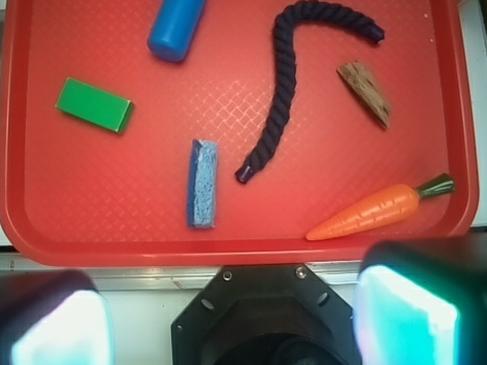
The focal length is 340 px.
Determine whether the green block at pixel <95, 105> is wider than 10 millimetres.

Yes.

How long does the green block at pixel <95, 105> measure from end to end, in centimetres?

6.4 centimetres.

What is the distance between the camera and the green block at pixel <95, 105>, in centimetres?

28.9 centimetres.

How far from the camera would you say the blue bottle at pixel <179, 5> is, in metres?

0.277 metres.

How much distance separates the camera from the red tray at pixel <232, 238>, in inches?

11.5 inches.

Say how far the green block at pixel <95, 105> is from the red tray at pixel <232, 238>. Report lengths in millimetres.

164 millimetres.

